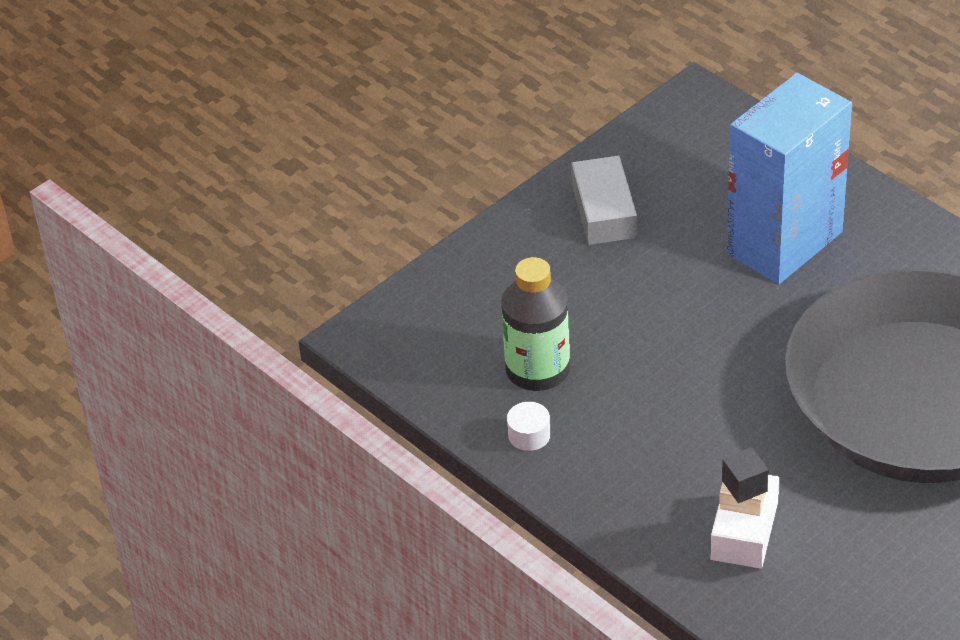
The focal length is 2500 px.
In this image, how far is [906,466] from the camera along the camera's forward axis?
209.9cm

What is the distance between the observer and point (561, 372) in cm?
223.8

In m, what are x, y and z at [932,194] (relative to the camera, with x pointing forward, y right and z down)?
(3.750, 0.678, -0.188)

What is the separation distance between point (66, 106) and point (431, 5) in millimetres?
621

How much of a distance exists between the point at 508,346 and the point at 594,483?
0.493ft

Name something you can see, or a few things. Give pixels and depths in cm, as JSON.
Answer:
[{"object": "cap", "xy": [528, 426], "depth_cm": 218.1}, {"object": "block", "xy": [745, 532], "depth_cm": 207.0}]

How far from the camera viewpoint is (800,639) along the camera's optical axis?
2035 mm

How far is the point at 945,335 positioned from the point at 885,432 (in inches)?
5.20

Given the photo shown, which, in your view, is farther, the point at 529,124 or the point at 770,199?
the point at 529,124

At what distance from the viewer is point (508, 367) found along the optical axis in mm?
2242

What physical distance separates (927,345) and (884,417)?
9.8 cm

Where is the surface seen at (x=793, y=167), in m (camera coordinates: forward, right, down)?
(2.225, 0.279, -0.136)

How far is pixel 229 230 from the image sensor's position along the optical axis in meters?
3.773

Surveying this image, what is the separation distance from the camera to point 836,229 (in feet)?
7.712

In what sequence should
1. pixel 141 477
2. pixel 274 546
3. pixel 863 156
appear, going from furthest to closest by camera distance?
pixel 863 156 → pixel 141 477 → pixel 274 546

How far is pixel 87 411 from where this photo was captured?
2139 mm

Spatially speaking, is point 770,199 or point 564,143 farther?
point 564,143

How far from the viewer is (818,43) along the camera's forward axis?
13.149ft
